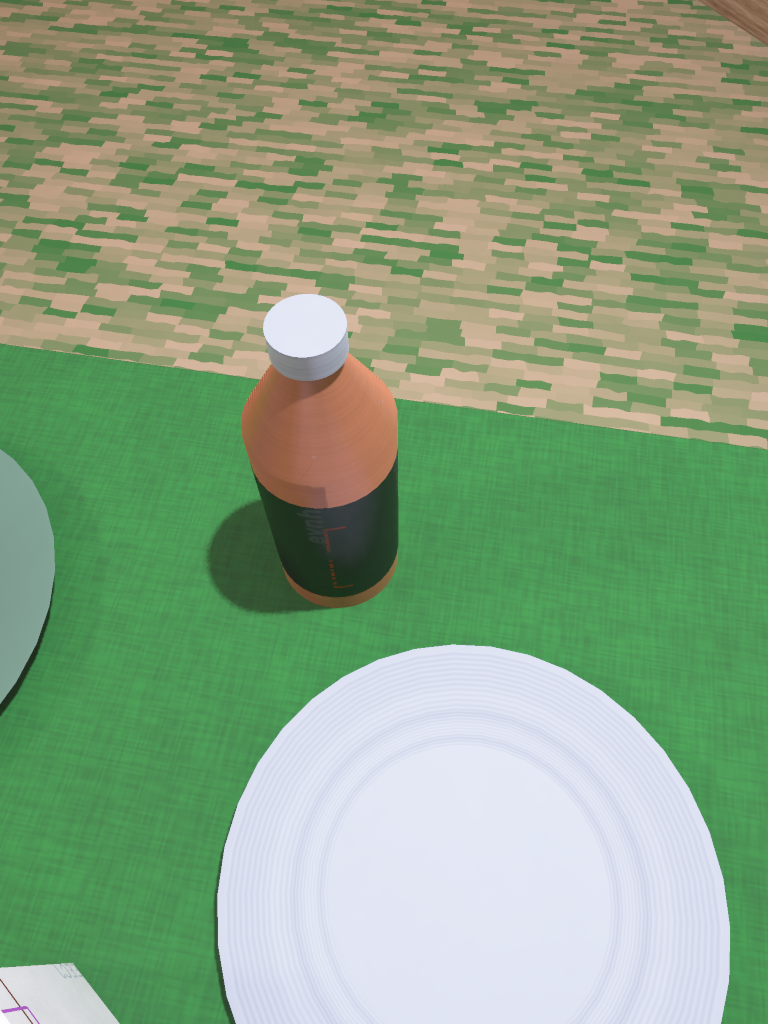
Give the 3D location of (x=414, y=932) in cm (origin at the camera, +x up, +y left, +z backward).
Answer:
(-18.7, -1.4, -34.5)

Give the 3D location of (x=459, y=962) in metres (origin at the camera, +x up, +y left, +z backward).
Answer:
(-0.197, -0.033, -0.339)

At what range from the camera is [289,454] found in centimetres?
30.5

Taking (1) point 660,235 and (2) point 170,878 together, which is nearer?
(2) point 170,878

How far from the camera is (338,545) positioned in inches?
14.12

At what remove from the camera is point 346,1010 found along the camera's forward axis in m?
0.33

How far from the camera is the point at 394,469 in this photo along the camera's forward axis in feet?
1.13

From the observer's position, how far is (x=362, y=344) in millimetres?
1722

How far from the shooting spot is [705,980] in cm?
32.5

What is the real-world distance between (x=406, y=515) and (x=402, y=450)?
4.5 centimetres

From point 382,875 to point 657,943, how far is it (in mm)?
123

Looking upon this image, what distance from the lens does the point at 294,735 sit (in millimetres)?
377

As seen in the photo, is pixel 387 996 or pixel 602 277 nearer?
pixel 387 996

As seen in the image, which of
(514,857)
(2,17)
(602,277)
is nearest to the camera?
(514,857)

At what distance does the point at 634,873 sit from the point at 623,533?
0.588 feet

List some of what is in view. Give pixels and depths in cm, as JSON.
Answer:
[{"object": "plate", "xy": [470, 858], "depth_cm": 35.9}]

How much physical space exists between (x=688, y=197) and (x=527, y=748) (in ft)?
6.31

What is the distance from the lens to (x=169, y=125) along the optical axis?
2.11 meters
